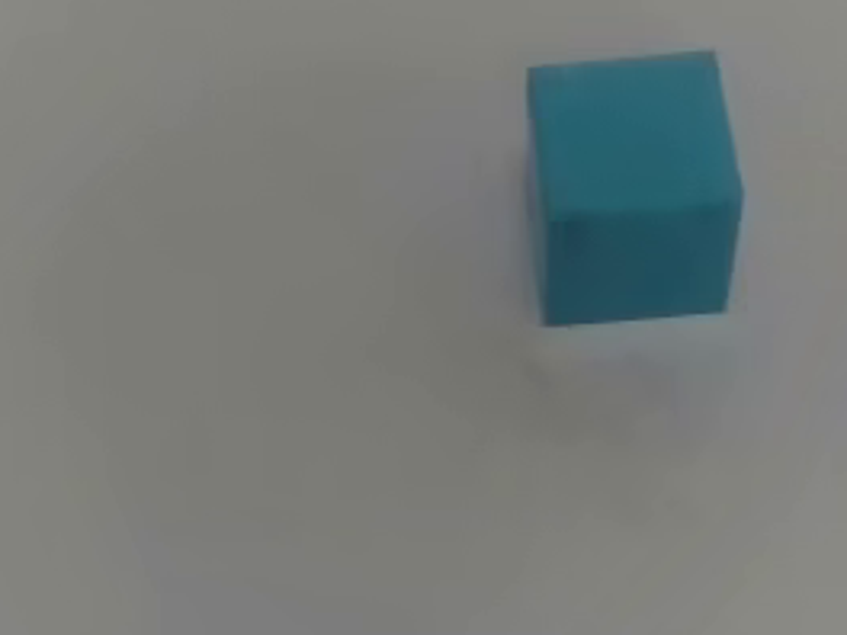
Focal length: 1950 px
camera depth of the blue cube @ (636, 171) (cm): 39
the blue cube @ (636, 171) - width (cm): 4
